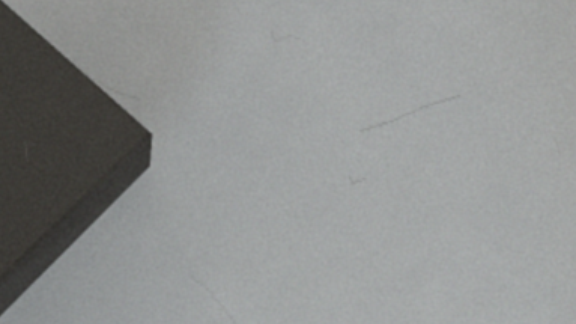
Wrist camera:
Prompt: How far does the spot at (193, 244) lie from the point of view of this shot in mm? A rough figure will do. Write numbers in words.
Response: one hundred forty-six millimetres

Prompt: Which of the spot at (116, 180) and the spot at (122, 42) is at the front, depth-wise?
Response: the spot at (116, 180)

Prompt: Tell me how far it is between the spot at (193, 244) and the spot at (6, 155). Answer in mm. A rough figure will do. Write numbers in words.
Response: forty-nine millimetres

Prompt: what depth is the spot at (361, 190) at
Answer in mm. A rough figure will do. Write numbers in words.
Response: one hundred sixty-one millimetres

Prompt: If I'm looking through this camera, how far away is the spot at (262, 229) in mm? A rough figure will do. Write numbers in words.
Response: one hundred fifty-two millimetres

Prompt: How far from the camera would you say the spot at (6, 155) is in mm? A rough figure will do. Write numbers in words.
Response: one hundred sixteen millimetres

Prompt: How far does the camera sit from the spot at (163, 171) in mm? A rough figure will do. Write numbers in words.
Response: one hundred fifty millimetres

